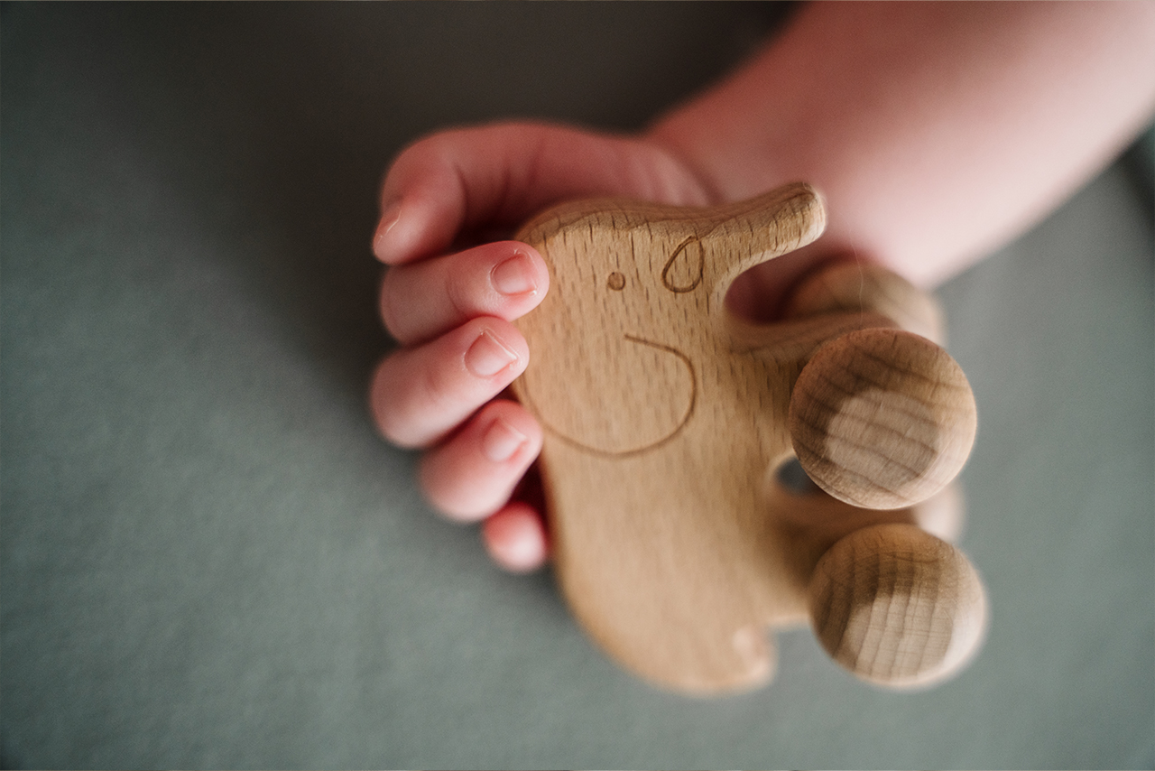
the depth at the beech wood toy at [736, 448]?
13.0 cm
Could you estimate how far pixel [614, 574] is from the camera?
14.6 cm
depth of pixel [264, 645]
16.2 cm
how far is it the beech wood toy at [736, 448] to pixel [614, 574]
3.1 cm
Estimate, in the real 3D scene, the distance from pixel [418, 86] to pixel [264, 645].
10.8 cm
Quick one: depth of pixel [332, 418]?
16.6 cm
